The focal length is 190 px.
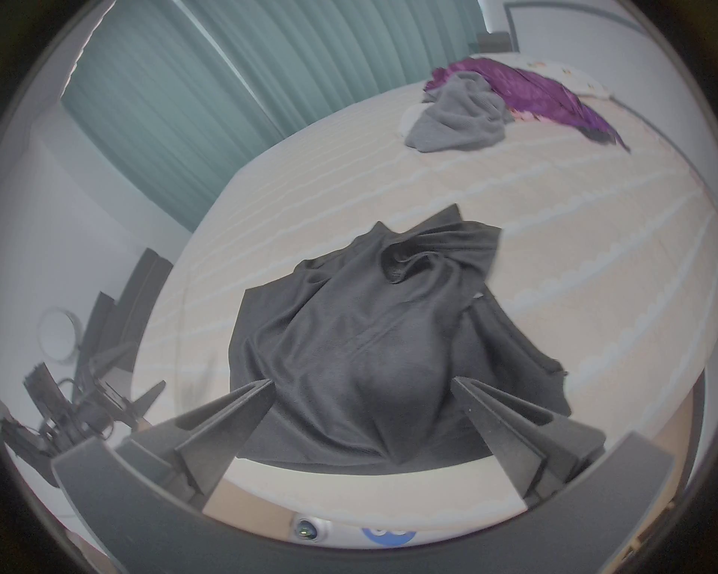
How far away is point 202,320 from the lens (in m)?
0.319

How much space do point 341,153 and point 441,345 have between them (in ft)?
1.604

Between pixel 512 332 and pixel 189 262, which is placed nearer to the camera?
pixel 512 332

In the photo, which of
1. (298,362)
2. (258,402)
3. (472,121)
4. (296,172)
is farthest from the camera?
(296,172)

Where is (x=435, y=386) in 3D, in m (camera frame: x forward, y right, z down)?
(0.125, 0.056, 0.072)

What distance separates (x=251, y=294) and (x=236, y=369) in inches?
4.15

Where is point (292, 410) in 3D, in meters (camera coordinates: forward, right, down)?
(0.155, -0.061, 0.114)

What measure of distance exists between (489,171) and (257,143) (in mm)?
1720

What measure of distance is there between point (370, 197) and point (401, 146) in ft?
0.530

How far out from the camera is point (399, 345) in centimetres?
15.0

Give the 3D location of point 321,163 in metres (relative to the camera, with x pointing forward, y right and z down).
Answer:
(0.444, -0.096, -0.320)

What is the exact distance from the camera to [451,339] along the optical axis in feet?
0.455

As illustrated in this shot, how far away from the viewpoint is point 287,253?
11.60 inches

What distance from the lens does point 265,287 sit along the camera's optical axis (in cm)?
24.7

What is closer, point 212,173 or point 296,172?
point 296,172

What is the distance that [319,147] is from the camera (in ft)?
1.753

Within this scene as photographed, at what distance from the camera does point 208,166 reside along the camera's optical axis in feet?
4.196

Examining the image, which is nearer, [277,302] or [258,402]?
[258,402]

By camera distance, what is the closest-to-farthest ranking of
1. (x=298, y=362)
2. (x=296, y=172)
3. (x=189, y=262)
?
(x=298, y=362) < (x=296, y=172) < (x=189, y=262)

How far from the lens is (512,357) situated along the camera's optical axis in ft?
0.372

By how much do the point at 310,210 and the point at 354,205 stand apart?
0.304ft

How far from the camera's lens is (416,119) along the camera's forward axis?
0.324 meters

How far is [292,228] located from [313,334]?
0.218m
